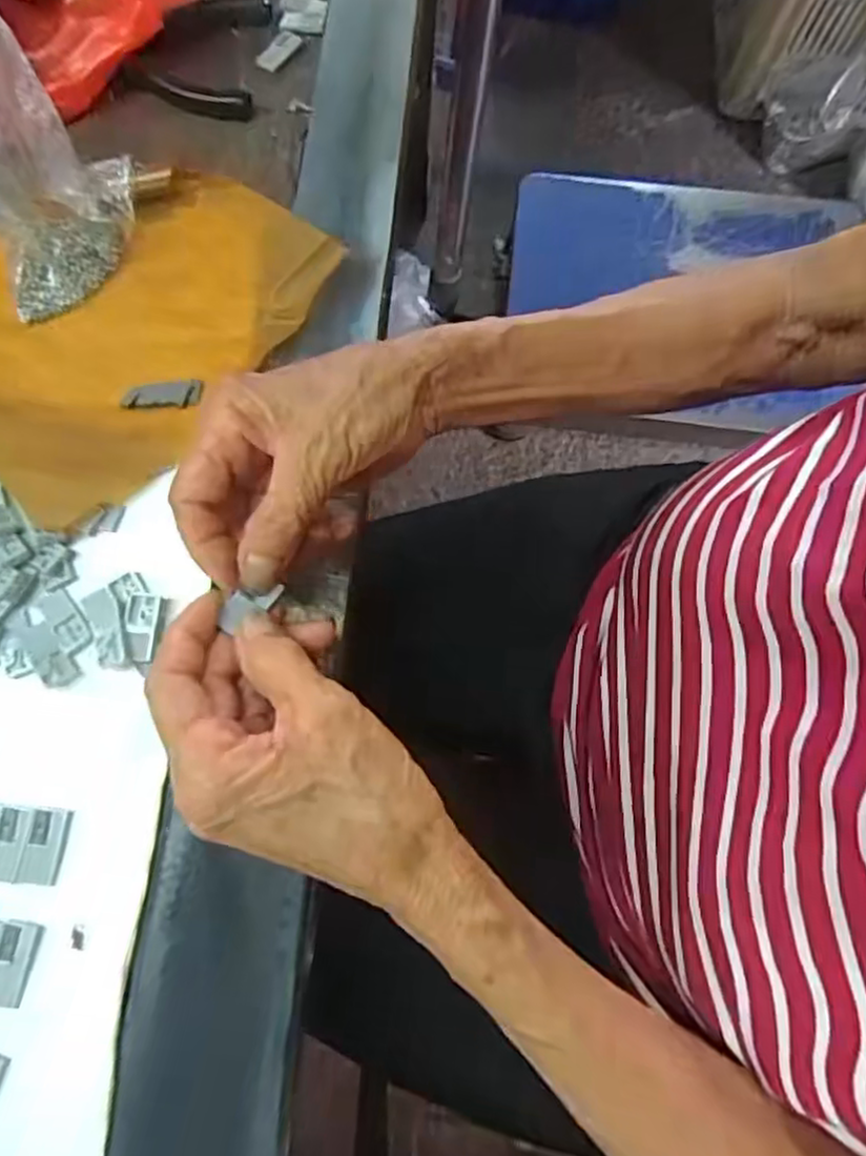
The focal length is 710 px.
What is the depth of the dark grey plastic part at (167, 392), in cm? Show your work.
Edges: (122, 398), (203, 393)
Actual size ≈ 3.9 cm
Size in pixels = √((203 − 122)² + (398 − 393)²) = 81 px
Depth = focal length × actual size / size in pixels = 710 × 3.9 / 81 = 34.2 cm
